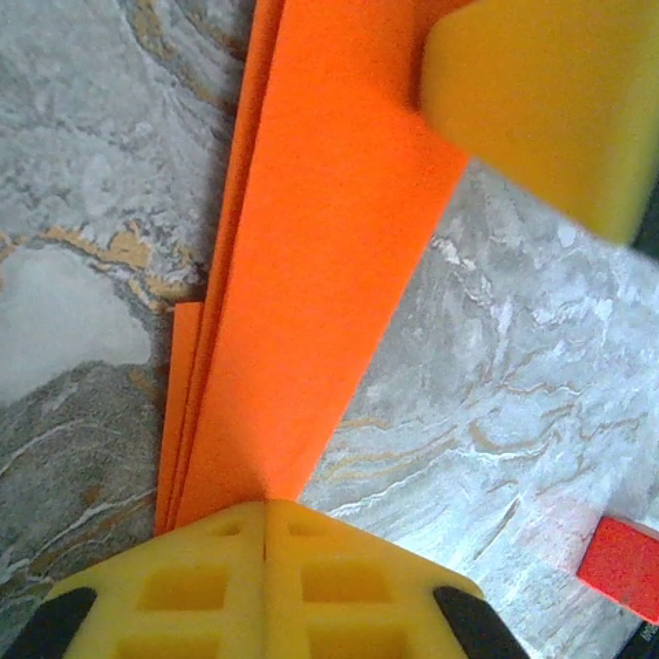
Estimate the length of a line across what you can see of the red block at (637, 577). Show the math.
True size ≈ 3.2 cm
Edges: (625, 605), (658, 533)
Size in the image = √((658 − 625)² + (605 − 533)²) = 79 px
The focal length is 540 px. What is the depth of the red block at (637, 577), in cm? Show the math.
Depth = focal length × true size ÷ size in the image = 540 × 3.2 ÷ 79 = 21.9 cm
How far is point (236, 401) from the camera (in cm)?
8.0
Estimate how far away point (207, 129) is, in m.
0.068
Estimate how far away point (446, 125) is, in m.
0.080
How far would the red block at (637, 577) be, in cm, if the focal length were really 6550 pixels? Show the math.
Depth = focal length × true size ÷ size in the image = 6550 × 3.2 ÷ 79 = 265.3 cm
